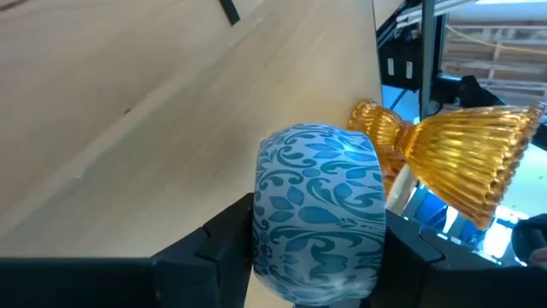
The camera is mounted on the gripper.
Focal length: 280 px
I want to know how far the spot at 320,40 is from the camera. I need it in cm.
It's roughly 13.9 cm from the lens.

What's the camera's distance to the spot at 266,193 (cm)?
8.1 cm, roughly.

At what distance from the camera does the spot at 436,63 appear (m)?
0.655 m, roughly.

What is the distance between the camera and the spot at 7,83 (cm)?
Roughly 17.0 cm.

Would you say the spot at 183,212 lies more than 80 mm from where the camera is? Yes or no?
yes

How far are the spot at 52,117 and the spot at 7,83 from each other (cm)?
Around 3.0 cm, point to point.

